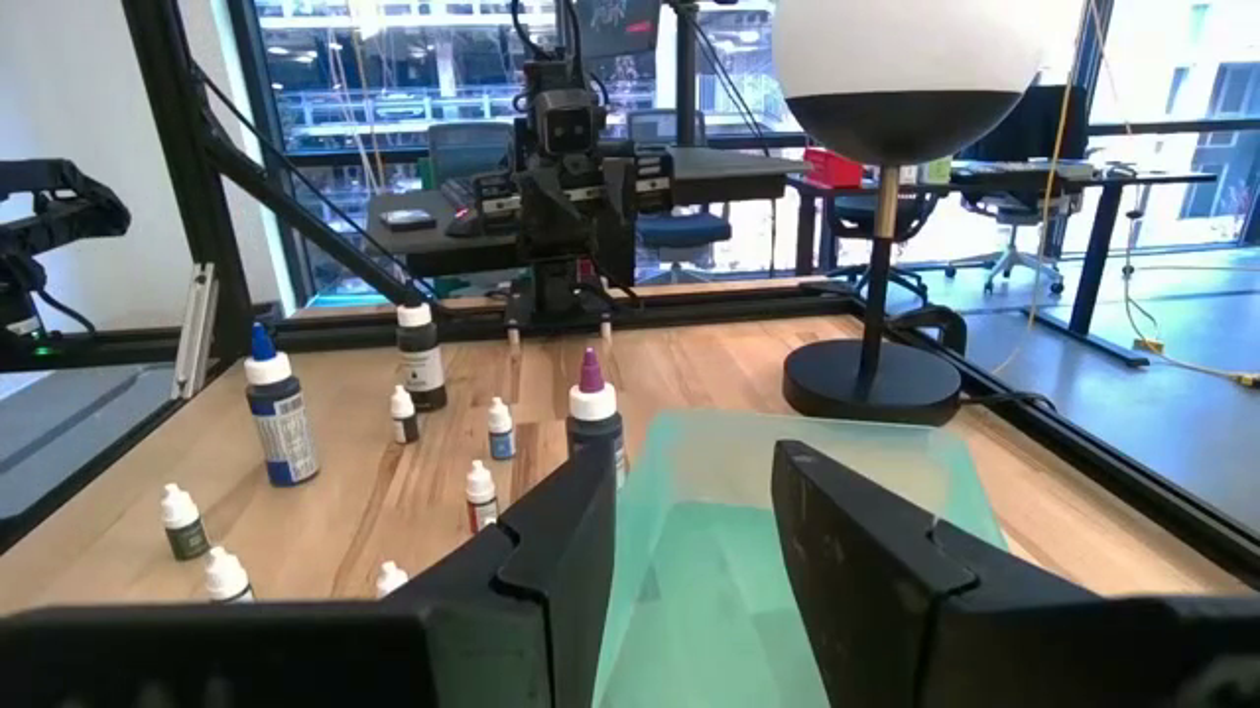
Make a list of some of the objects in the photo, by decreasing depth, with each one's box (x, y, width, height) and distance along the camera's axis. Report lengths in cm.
- office chair: [827, 193, 112, 112]; 327.6 cm
- office chair: [945, 85, 144, 210]; 288.7 cm
- black computer monitor: [959, 85, 130, 76]; 288.7 cm
- black bottle white cap: [398, 303, 35, 25]; 54.9 cm
- bottle with blue cap: [244, 323, 75, 165]; 44.2 cm
- black and white lamp: [774, 0, 277, 425]; 42.8 cm
- black bottle white cap: [161, 484, 38, 45]; 38.4 cm
- bottle with purple cap: [567, 348, 61, 142]; 36.9 cm
- translucent green plastic sheet: [595, 411, 409, 297]; 34.9 cm
- black bottle white cap: [205, 547, 45, 55]; 32.5 cm

